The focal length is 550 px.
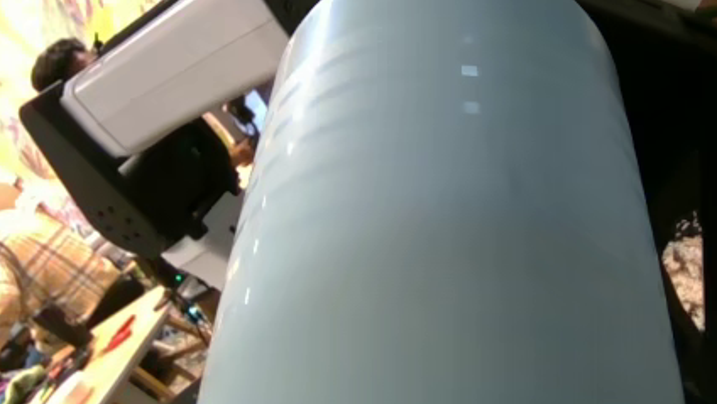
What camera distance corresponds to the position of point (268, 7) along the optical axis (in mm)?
247

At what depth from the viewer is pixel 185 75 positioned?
0.984 feet

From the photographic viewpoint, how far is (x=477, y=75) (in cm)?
7.6

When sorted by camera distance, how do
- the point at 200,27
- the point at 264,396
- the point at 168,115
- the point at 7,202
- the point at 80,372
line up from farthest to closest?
the point at 7,202, the point at 80,372, the point at 168,115, the point at 200,27, the point at 264,396

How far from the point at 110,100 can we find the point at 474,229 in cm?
31.9

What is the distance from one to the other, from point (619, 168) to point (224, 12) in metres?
0.22

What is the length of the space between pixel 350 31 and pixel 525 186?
4.0 centimetres

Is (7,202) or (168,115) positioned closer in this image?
(168,115)

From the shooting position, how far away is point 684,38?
11.9cm

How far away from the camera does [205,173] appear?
0.41m

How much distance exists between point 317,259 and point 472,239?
0.060ft

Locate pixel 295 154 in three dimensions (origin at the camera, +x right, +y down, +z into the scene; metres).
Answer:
(-0.008, -0.007, 0.078)

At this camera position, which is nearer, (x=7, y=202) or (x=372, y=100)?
(x=372, y=100)

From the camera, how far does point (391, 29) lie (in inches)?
3.32

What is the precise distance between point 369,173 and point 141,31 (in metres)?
0.27

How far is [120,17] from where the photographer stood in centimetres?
273.2

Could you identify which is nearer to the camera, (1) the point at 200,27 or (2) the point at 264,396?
(2) the point at 264,396

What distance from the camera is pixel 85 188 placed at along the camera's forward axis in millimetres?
372

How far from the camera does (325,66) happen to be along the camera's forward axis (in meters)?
0.09

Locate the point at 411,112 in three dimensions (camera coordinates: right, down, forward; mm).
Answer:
(7, -12, 73)

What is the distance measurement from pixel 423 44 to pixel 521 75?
0.01 m

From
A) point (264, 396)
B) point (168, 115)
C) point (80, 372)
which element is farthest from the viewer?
point (80, 372)

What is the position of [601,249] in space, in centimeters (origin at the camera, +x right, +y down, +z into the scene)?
(3.0, 0.6, 6.6)
